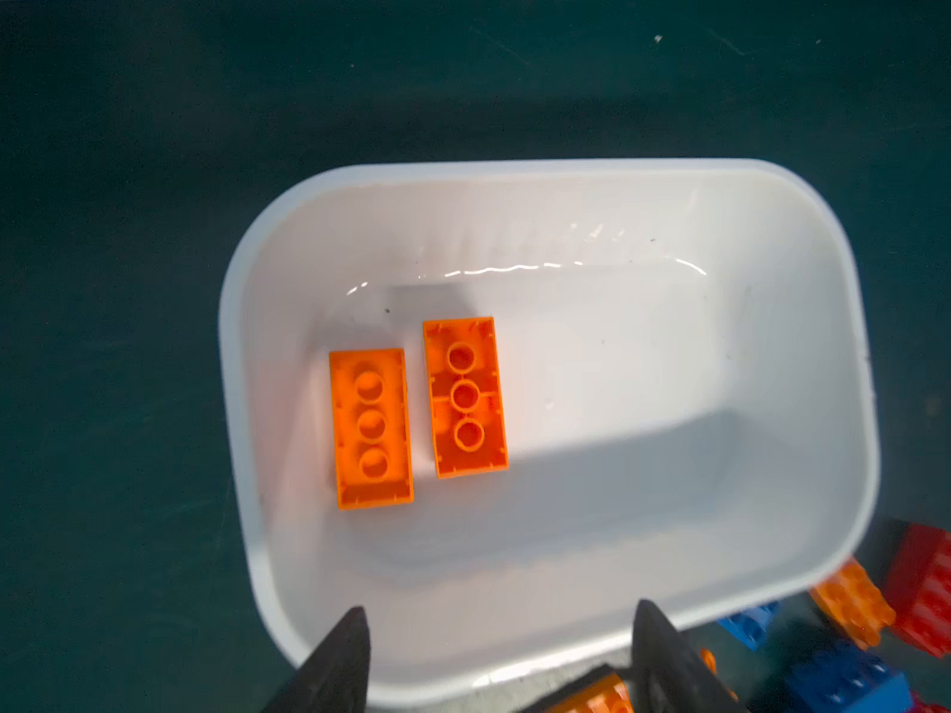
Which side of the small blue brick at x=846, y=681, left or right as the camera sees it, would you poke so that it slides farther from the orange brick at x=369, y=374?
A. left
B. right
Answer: A
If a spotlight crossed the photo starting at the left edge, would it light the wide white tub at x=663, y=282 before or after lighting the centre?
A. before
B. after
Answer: B
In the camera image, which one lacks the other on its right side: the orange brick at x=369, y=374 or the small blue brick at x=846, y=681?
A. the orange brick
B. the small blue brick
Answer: B
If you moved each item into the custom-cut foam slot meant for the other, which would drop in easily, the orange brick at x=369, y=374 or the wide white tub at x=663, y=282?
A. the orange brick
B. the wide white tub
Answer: A
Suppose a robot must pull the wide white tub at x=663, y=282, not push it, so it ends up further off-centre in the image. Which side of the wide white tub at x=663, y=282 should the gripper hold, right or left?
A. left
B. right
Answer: B
